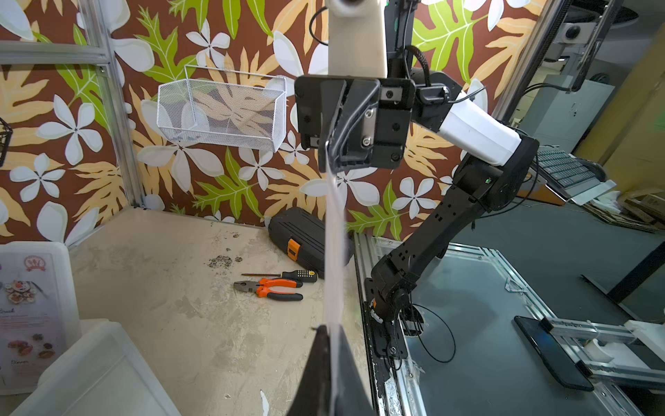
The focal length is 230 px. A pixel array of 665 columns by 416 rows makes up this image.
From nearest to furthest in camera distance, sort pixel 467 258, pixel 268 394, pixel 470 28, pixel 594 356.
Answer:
pixel 268 394 → pixel 470 28 → pixel 594 356 → pixel 467 258

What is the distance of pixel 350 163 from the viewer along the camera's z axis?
180mm

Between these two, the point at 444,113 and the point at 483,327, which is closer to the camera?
the point at 444,113

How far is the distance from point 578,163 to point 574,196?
254 millimetres

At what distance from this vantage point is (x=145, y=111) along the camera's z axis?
65.4 centimetres

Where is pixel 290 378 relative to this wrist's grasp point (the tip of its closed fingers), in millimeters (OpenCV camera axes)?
(-74, 245, 331)

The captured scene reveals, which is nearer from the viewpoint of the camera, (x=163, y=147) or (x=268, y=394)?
(x=268, y=394)

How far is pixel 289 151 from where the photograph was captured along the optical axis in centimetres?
70.0

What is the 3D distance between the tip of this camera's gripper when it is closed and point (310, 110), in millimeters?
175

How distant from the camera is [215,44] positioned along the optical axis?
0.57 meters

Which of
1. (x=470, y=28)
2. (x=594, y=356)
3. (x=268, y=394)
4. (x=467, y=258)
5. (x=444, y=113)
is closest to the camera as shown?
(x=444, y=113)

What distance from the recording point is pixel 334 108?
163 millimetres

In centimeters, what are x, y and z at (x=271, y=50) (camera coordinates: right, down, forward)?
(-14.8, -35.9, 57.5)

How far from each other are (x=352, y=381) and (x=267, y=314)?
508 mm

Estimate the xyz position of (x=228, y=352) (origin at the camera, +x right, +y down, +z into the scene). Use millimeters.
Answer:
(-193, 259, 438)

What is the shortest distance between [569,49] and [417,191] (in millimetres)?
455

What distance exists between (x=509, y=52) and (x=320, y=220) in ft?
2.10

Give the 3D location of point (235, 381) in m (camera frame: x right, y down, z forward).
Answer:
(-0.167, 0.285, 0.403)

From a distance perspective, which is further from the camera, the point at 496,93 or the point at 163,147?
the point at 163,147

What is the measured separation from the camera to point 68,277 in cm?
31.9

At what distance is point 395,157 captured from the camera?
0.21 metres

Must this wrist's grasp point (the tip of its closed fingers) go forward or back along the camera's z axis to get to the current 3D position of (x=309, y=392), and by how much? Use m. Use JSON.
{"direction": "back", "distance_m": 0.033}

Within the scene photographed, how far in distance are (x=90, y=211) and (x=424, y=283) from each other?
0.95 metres

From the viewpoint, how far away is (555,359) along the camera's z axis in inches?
21.72

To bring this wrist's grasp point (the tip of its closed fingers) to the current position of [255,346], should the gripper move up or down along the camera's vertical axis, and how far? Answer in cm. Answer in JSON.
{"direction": "down", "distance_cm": 20.9}

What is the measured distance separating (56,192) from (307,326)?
0.64m

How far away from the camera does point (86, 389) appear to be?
0.741 feet
